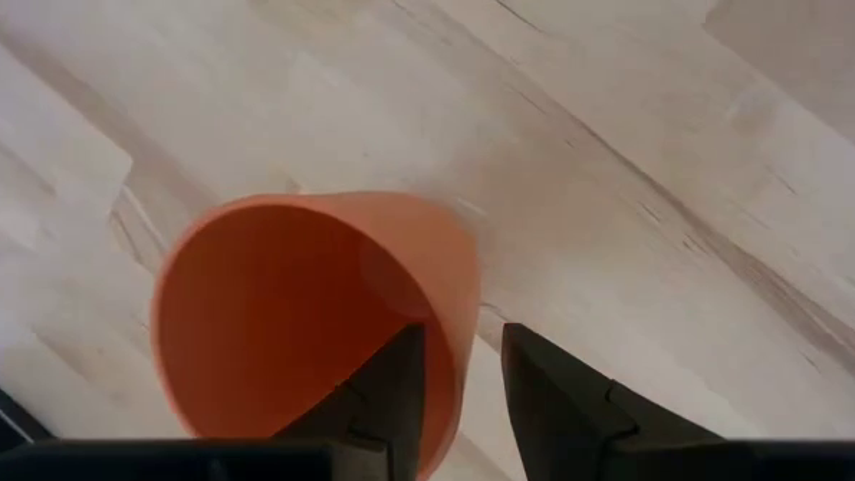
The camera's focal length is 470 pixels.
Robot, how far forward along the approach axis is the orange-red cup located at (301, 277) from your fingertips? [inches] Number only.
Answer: 2.2
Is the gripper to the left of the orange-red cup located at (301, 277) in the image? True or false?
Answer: False.
